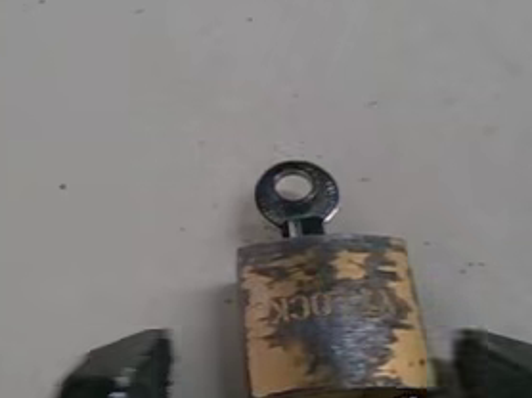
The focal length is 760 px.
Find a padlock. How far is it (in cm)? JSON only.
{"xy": [333, 333], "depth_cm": 9.6}
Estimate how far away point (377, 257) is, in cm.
10.1
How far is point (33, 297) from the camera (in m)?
0.115
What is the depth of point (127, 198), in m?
0.121
